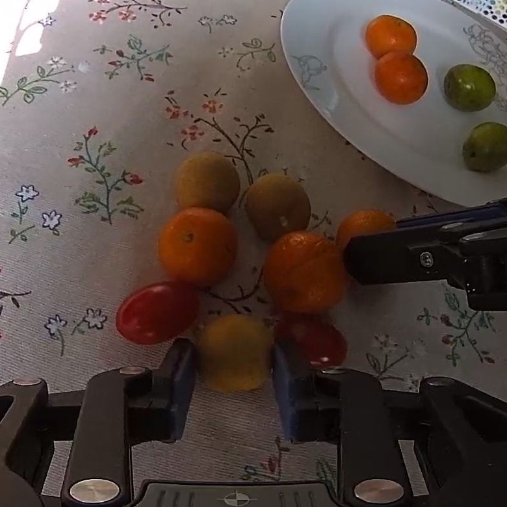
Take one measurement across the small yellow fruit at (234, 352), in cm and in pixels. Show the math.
Actual size ≈ 2.5 cm
Edge pixels: (234, 313), (234, 392)
Size in pixels = 392 - 313 = 79 px
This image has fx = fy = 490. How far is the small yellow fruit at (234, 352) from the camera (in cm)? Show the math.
Distance = focal length × actual size / size in pixels = 490 × 2.5 / 79 = 15.5 cm
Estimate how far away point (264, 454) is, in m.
0.156
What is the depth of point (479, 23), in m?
0.320
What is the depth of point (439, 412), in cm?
8.2
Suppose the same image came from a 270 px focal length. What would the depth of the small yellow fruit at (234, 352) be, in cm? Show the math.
Distance = focal length × actual size / size in pixels = 270 × 2.5 / 79 = 8.5 cm
